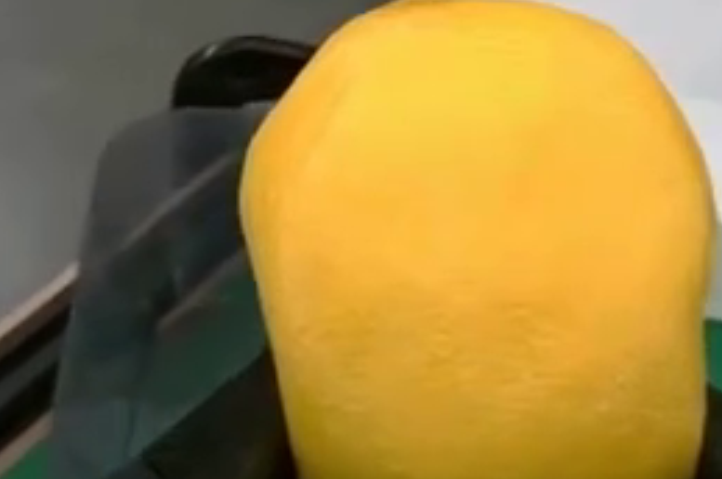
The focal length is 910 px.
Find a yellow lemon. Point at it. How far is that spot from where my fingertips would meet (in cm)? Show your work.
Where the fingertips would meet: at (457, 393), depth ≈ 11.0 cm
Yellow lemon: at (480, 229), depth ≈ 7.3 cm
Ahead = object depth - fingertip depth = 7.3 - 11.0 = -3.7 cm
Right of the fingertips ≈ -0.1 cm
Down from the fingertips ≈ -2.0 cm
Total distance = √(ahead² + right² + down²) = √((-3.7)² + (-0.1)² + (-2.0)²) = 4.2 cm
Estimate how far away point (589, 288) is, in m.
0.073
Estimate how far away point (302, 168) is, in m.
0.077
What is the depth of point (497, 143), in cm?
7.5
